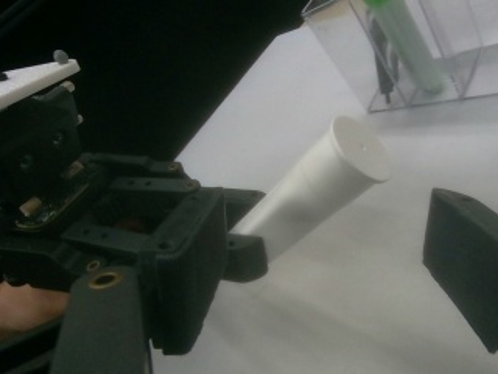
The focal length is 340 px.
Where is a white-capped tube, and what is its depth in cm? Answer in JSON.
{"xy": [343, 165], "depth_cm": 10.3}
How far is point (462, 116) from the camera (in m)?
0.23
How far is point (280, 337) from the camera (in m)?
0.20
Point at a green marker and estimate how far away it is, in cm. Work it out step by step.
Location: (425, 74)
Edges: (396, 50), (421, 34)
Size in pixels = √((421 - 396)² + (50 - 34)²) = 30 px
Physical size ≈ 1.9 cm
Depth = focal length × physical size / size in pixels = 340 × 1.9 / 30 = 21.5 cm
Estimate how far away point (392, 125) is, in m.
0.27
